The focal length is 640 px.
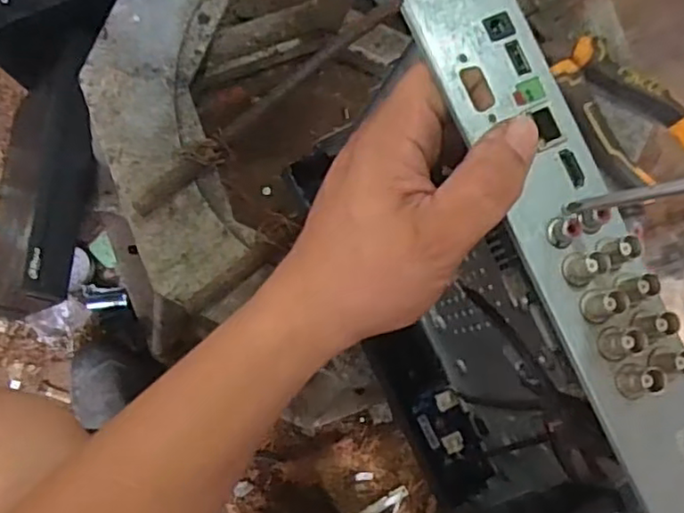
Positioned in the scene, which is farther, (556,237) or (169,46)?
(169,46)

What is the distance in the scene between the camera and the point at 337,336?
25.1 cm

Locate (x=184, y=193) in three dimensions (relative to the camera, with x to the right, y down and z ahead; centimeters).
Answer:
(-11.4, -4.4, 45.4)

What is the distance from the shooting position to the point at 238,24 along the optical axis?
85.9cm

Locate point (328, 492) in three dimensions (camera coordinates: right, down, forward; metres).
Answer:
(-0.019, 0.297, 0.772)

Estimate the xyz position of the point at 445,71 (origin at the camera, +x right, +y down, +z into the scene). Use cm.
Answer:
(3.6, -6.7, 25.4)

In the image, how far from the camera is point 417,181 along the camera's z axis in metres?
0.246

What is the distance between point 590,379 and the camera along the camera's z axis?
0.797 feet

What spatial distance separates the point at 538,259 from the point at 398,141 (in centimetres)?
6.8

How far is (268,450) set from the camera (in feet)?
2.521

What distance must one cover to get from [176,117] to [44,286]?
0.210 m

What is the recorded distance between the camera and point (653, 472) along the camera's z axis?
9.55 inches

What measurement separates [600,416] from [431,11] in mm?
163

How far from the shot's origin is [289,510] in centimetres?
76.3

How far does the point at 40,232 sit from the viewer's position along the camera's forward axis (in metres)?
0.561

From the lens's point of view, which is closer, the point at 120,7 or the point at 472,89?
the point at 472,89

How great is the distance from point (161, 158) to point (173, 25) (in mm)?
99

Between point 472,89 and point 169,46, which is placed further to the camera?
point 169,46

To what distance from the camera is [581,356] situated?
244 mm

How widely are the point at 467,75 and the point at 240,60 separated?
2.024 feet

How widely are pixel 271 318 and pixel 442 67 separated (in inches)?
4.46
